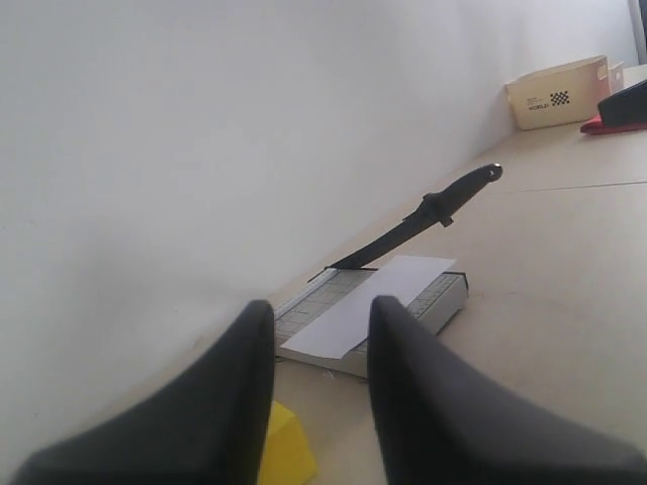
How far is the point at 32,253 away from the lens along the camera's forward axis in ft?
2.001

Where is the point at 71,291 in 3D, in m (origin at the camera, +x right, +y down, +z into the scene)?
(-0.317, 0.090, 0.638)

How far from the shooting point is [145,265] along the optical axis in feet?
2.286

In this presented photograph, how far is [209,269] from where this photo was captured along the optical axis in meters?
0.762

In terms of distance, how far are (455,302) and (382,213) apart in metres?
0.421

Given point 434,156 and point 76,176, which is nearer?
point 76,176

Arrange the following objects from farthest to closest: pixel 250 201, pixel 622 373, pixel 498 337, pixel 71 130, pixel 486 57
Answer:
1. pixel 486 57
2. pixel 250 201
3. pixel 71 130
4. pixel 498 337
5. pixel 622 373

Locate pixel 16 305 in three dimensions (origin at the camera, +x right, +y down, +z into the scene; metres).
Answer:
(-0.363, 0.102, 0.601)

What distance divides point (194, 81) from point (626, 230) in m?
0.618

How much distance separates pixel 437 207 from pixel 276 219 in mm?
325

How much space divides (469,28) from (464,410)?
1.196 metres

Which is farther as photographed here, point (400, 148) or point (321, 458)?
point (400, 148)

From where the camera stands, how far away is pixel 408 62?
1015mm

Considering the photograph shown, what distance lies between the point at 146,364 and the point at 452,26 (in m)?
0.907

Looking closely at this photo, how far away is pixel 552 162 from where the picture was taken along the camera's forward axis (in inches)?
38.78

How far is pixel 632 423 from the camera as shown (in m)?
0.374

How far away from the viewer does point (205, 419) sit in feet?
0.207

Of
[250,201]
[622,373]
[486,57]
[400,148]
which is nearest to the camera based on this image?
[622,373]

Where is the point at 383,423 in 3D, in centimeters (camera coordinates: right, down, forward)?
(1.3, 4.2, 10.4)

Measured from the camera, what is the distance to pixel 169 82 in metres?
0.705

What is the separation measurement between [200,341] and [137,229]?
0.635 feet

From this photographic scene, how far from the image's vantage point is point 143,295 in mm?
696
